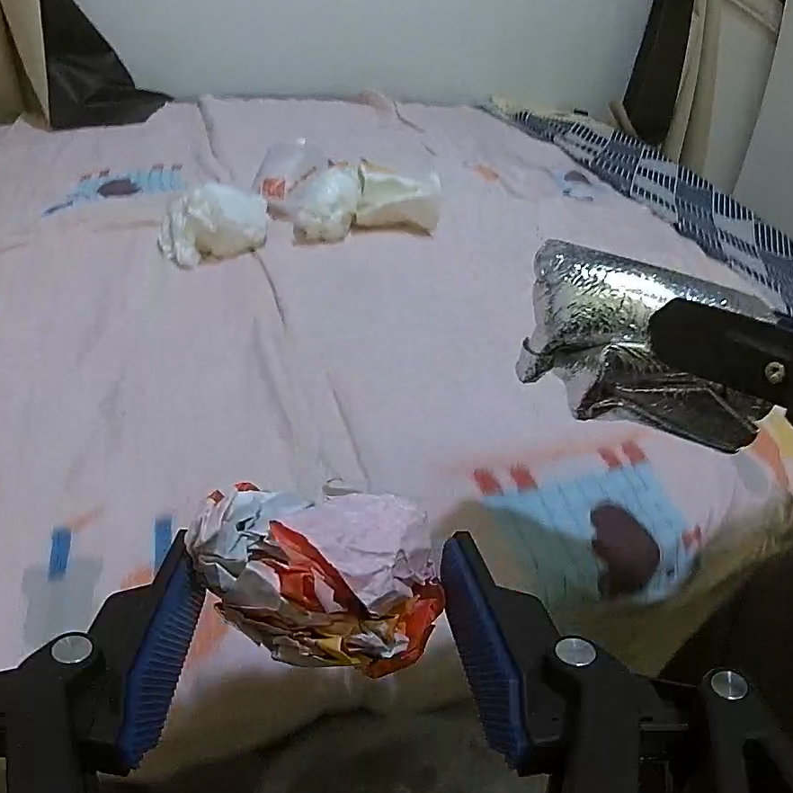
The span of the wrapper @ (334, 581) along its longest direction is 4.8 centimetres.
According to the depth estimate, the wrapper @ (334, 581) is 9.5 centimetres from the camera.
